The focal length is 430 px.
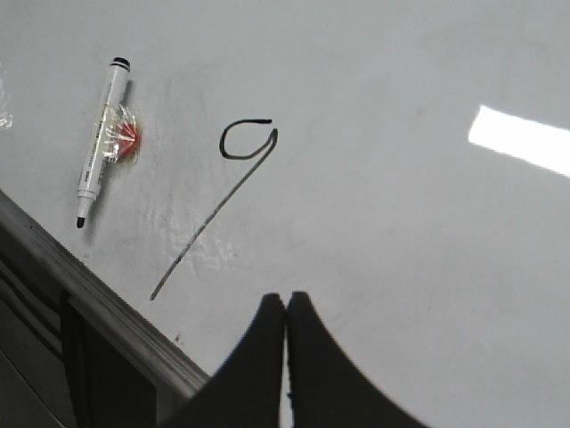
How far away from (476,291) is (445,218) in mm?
43

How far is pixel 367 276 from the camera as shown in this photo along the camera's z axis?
9.93 inches

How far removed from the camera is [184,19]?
0.374 meters

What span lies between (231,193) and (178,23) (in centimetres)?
17.2

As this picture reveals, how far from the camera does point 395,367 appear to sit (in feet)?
0.761

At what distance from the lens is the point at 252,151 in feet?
1.012

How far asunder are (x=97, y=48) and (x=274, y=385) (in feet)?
1.335

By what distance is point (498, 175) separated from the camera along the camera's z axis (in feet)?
0.802

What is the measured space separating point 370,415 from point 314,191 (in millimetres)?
219

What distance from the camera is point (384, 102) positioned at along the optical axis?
0.284 metres

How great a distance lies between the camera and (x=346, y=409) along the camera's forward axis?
0.068 metres

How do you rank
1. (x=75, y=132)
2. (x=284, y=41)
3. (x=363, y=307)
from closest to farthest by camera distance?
(x=363, y=307), (x=284, y=41), (x=75, y=132)

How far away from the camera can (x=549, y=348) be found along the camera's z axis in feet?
0.690

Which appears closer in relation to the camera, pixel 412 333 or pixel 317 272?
pixel 412 333

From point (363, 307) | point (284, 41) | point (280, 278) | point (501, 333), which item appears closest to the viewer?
point (501, 333)

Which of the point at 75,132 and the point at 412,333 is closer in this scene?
the point at 412,333

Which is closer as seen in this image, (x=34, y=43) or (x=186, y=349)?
(x=186, y=349)

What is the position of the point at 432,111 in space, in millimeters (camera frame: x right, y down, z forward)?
(89, -58, 270)

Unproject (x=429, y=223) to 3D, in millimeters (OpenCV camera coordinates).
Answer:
(80, 11, 249)

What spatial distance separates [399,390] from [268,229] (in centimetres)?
12.1

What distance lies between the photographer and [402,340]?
9.25 inches

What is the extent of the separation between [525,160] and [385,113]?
0.085 m

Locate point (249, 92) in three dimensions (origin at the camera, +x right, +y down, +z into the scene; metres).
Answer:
(-0.029, -0.084, 0.325)
